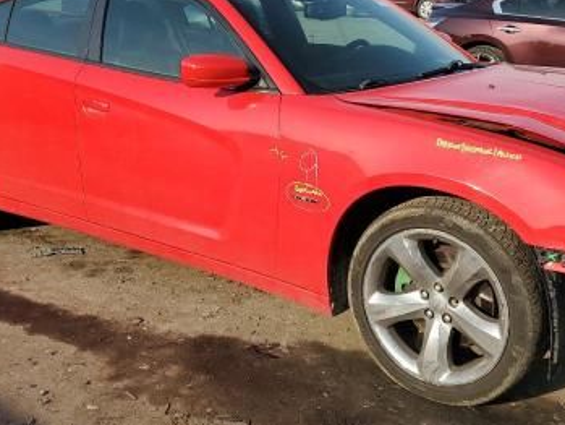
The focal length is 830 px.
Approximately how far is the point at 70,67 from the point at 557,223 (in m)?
2.61

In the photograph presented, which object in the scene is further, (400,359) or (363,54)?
(363,54)

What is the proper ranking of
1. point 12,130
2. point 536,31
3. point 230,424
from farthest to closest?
point 536,31 > point 12,130 > point 230,424

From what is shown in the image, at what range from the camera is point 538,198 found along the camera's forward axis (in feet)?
9.53

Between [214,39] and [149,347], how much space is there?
4.71 ft

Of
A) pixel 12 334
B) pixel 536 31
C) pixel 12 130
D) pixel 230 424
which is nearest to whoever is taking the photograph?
pixel 230 424

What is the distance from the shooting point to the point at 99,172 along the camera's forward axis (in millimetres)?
4201

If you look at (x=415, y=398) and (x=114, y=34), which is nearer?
(x=415, y=398)

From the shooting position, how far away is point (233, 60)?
352 cm

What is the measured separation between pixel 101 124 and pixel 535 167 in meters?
2.17

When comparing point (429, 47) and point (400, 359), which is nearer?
point (400, 359)

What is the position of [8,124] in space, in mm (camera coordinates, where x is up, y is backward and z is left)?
(492, -4615, 1521)

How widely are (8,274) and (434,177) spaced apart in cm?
259

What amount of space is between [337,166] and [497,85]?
1.05 metres

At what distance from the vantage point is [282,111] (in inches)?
138

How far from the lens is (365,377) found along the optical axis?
3542mm

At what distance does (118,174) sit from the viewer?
13.5 feet

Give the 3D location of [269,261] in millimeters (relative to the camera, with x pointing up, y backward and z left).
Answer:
(-216, -3658, 57)

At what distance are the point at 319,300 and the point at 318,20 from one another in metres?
1.41

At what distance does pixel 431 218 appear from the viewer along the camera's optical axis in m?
3.12

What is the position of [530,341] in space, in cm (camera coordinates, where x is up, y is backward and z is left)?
(-47, -301, -90)

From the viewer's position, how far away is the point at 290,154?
346cm

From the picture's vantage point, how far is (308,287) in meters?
3.58
